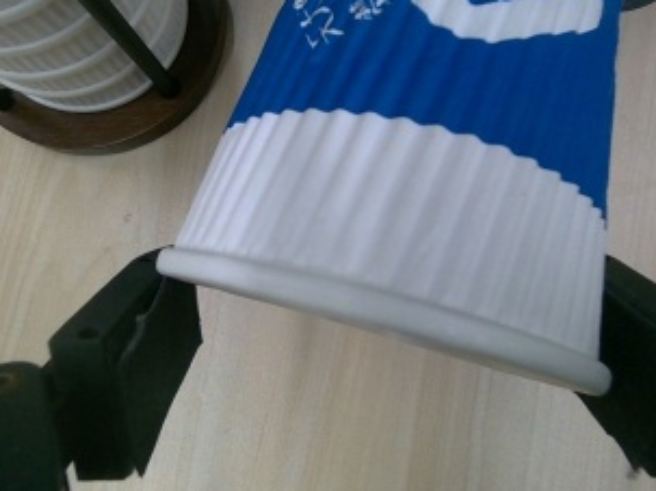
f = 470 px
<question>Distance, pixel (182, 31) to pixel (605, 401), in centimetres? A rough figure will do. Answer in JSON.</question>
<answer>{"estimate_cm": 18}</answer>
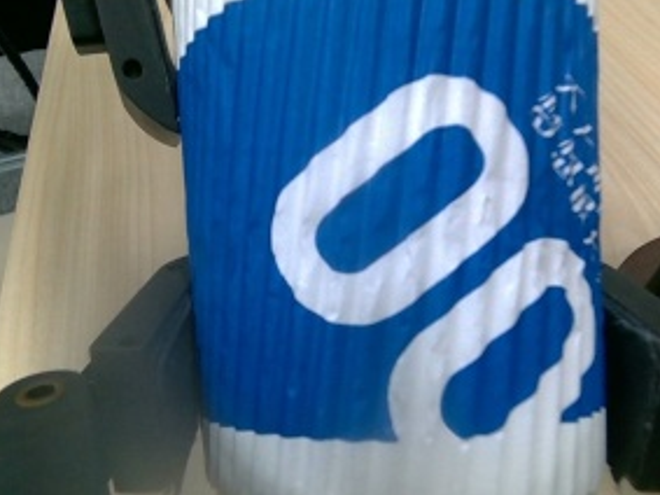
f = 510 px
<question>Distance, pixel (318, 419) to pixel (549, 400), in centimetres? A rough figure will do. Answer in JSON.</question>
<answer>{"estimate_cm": 3}</answer>
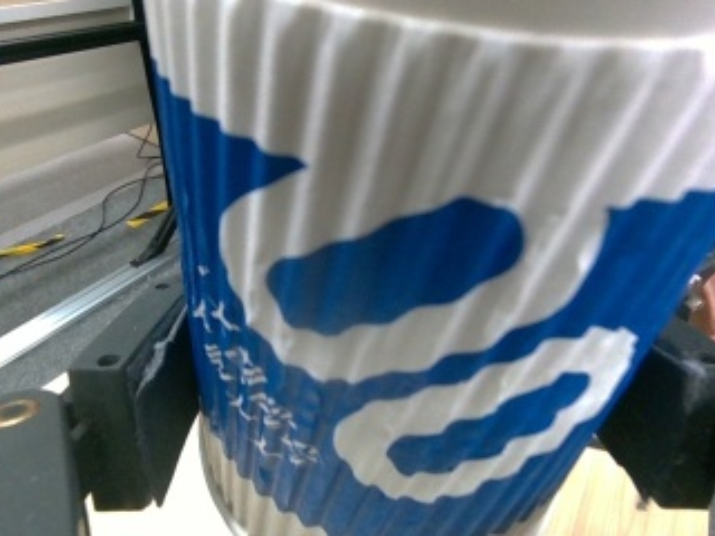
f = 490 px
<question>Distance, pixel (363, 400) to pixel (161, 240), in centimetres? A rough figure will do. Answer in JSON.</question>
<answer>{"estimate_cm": 171}</answer>
